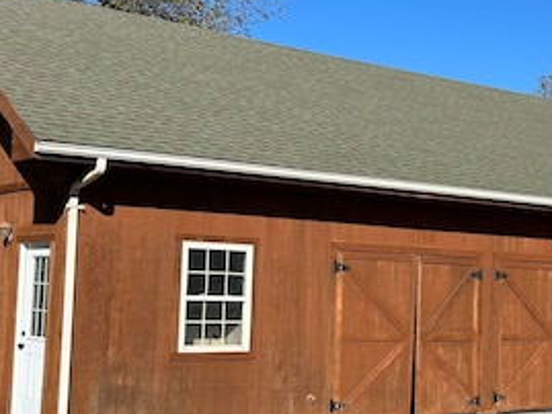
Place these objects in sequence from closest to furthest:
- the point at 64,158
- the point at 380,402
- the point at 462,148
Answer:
the point at 64,158 → the point at 380,402 → the point at 462,148

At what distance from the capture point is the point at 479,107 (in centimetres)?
1696

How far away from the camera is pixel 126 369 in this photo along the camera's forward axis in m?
9.82

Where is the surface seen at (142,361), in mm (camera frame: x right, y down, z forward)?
(-1315, 1531, 9925)

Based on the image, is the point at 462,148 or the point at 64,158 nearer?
the point at 64,158

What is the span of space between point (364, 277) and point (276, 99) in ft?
9.31

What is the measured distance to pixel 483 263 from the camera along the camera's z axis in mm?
12515

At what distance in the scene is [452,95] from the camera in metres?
17.2

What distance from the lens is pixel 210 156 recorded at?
32.6 feet

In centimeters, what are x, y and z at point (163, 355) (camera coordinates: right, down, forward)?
(-113, 149, 1004)

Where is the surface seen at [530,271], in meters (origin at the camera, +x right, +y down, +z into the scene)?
(3.30, 0.84, 12.96)

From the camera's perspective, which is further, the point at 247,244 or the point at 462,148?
the point at 462,148

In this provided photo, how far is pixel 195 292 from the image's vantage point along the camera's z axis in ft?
34.0

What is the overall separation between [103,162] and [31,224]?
1795 millimetres

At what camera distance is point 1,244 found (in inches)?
444

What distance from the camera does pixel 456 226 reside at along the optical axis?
12309 mm

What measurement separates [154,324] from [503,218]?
501 cm

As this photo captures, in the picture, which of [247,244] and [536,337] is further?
[536,337]

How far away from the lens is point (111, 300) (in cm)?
978

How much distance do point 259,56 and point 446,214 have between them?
14.3ft

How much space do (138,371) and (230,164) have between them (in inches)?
88.0

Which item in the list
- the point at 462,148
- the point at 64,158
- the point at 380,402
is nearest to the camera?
the point at 64,158

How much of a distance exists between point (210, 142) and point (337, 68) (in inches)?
243
